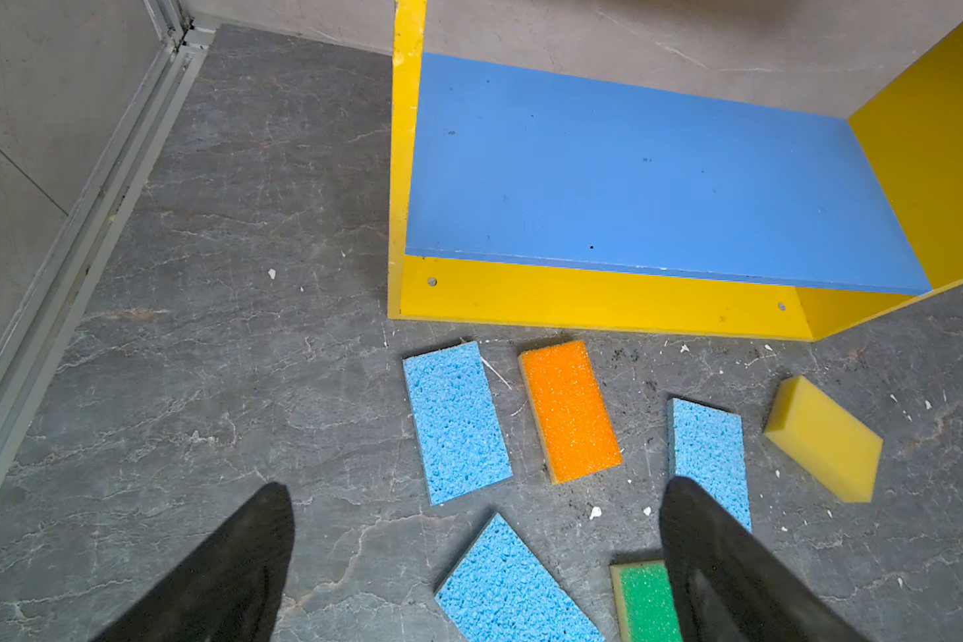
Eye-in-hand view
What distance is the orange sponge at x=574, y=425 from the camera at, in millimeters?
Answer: 418
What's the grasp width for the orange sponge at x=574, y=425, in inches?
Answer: 3
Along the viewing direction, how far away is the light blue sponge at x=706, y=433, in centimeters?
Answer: 45
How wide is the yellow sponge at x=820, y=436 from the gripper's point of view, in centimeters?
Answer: 7
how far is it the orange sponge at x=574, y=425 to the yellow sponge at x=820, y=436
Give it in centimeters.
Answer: 26
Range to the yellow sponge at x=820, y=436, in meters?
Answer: 0.45
